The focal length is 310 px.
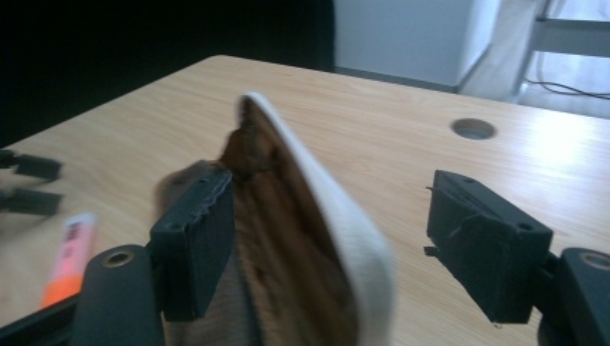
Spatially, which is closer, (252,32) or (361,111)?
(361,111)

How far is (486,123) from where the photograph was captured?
0.38 meters

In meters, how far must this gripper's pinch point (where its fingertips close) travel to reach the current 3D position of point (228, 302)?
0.10

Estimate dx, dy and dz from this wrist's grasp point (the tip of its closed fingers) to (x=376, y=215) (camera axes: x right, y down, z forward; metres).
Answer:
(0.056, 0.032, 0.169)

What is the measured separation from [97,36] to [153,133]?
0.58m

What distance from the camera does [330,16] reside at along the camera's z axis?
1767 mm

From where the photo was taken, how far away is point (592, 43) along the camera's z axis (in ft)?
4.42

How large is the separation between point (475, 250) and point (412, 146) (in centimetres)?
29.8

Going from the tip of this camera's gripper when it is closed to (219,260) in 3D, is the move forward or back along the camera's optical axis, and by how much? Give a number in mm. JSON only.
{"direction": "back", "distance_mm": 28}

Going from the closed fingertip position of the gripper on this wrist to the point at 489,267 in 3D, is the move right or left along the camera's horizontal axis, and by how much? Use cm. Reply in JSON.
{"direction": "right", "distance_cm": 3.4}

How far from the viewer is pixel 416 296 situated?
0.22 meters

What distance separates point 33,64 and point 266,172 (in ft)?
2.49

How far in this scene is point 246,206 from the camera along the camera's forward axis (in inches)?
11.35

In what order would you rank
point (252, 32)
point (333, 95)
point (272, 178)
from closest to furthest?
point (272, 178) < point (333, 95) < point (252, 32)

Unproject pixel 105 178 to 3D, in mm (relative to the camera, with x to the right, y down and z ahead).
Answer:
(-235, 6, 367)

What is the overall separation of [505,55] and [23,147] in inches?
100.33

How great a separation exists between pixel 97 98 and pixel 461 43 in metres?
1.60

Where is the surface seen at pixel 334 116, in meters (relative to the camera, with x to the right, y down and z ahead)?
(0.041, -0.078, 0.432)

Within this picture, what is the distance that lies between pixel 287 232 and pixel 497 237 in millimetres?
192

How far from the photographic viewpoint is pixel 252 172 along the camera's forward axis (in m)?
0.32

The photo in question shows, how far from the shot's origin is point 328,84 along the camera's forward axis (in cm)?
51.8

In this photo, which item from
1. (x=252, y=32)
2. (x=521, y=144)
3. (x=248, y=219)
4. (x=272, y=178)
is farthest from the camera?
(x=252, y=32)

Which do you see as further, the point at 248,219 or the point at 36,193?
the point at 36,193

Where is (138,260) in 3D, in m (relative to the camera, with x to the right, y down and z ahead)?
(-0.034, 0.018, 0.063)

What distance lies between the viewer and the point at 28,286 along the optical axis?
0.26 meters

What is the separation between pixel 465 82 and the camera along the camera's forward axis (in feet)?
5.96

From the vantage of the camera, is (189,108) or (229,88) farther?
(229,88)
